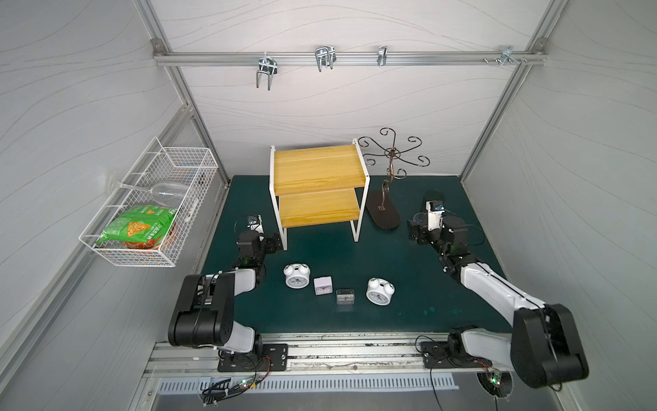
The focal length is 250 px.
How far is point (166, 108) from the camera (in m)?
0.842
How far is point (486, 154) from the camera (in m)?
1.115
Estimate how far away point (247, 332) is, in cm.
63.1
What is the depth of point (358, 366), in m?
0.737
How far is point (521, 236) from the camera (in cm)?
68.2
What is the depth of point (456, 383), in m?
0.711
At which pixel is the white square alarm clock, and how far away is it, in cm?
(323, 285), 84.2 cm
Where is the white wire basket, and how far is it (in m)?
(152, 212), 0.590 m
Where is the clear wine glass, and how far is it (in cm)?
(170, 194), 65.9 cm
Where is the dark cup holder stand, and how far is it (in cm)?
(385, 209), 109.6 cm
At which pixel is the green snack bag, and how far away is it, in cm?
(138, 223), 55.5 cm
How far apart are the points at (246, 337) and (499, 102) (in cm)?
117.2
